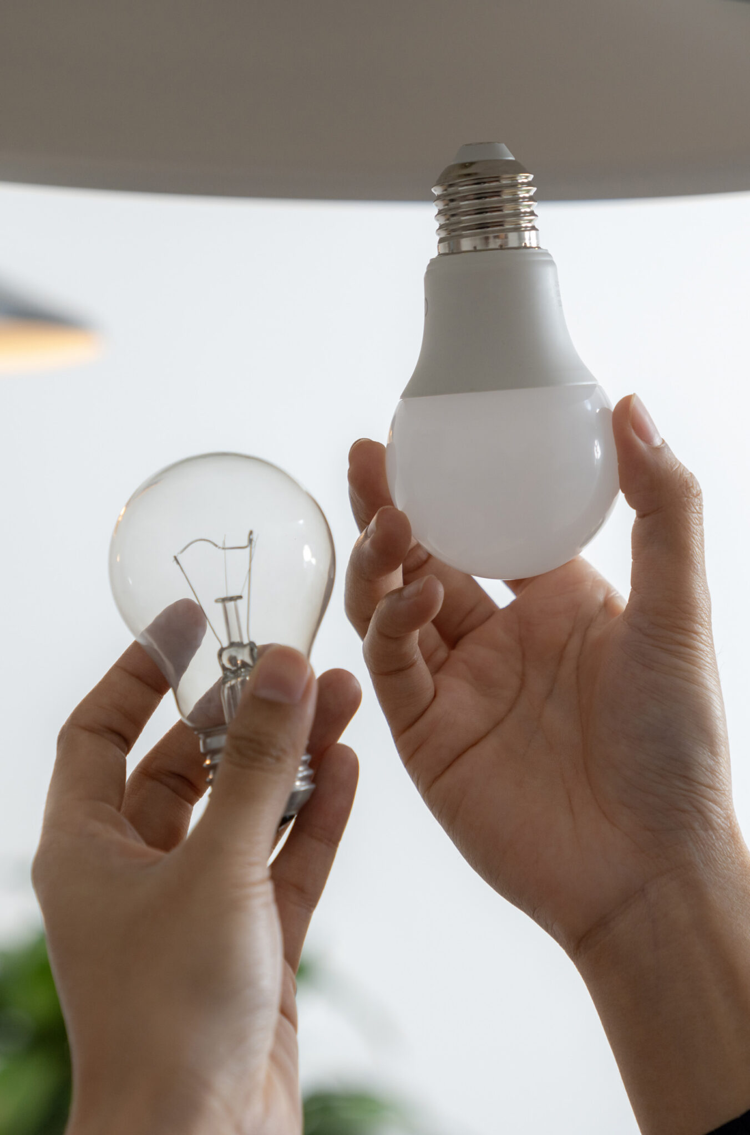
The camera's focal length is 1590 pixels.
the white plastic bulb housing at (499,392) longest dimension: 0.11 meters
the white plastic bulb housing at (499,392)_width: 0.05 meters
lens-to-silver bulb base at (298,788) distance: 0.40 meters
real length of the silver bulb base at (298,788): 0.03 meters
